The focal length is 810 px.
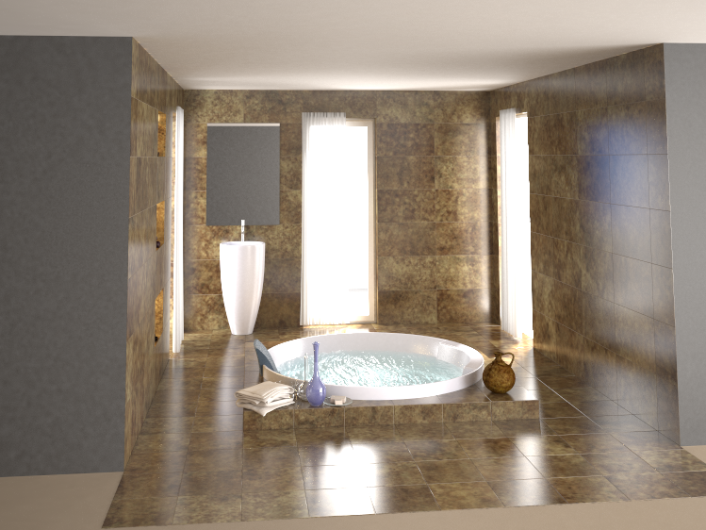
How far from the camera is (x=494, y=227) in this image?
8978 mm

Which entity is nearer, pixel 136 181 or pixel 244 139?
pixel 136 181

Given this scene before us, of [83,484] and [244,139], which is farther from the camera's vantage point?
[244,139]

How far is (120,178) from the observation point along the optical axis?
477 cm

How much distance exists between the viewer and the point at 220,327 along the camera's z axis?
881cm

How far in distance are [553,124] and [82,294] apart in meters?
4.22

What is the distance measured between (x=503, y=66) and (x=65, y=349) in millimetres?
3847

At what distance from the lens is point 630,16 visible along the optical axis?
409 cm

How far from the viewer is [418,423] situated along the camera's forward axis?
5.82 meters

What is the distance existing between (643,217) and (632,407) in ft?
4.43

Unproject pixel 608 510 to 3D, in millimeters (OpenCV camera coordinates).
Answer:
(1284, 1198, 4502)

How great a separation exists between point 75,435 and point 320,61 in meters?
2.99

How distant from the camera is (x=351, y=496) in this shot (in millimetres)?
4658

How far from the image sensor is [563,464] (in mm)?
5108

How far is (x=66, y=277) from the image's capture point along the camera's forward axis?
4813mm

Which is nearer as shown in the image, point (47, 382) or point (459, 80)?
point (47, 382)

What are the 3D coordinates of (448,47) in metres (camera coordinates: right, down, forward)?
(0.64, -1.42, 5.25)

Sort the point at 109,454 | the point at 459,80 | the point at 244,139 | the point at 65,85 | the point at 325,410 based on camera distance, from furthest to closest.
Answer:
the point at 244,139
the point at 459,80
the point at 325,410
the point at 109,454
the point at 65,85

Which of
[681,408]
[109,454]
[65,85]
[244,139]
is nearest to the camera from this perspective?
[65,85]

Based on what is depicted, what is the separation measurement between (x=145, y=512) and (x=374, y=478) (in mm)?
1244

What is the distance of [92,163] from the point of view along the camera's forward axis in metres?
4.74

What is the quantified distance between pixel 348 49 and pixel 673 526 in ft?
10.6

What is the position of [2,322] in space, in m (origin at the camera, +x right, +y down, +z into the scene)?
(-2.00, 0.32, 4.80)
